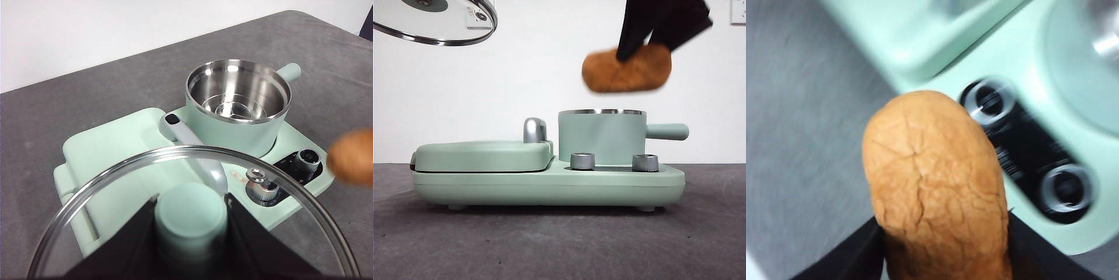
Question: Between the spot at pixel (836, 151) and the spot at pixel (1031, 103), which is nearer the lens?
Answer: spot at pixel (1031, 103)

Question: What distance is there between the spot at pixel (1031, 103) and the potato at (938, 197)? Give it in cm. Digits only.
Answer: 18

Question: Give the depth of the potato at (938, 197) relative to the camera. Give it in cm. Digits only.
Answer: 10

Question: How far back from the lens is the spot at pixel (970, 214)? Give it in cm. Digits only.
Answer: 10

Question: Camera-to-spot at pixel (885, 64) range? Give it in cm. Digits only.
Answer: 25

